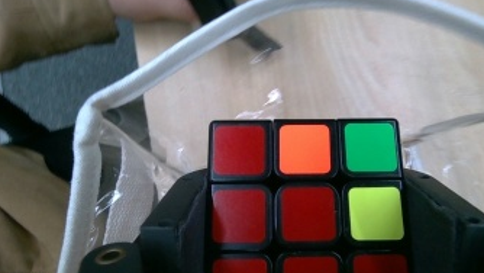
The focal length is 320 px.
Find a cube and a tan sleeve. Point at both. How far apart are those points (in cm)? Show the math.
Cube: pixel (309, 219), depth ≈ 8.8 cm
Tan sleeve: pixel (13, 204), depth ≈ 29.8 cm
Gap in the image plane ≈ 26.0 cm
Depth gap = 29.8 − 8.8 = 21.0 cm
Total distance = √(gap in the image plane² + depth gap²) = √(26.0² + 21.0²) = 33.4 cm
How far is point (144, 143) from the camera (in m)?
0.321
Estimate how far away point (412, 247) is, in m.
0.086
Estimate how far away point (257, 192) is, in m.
0.090
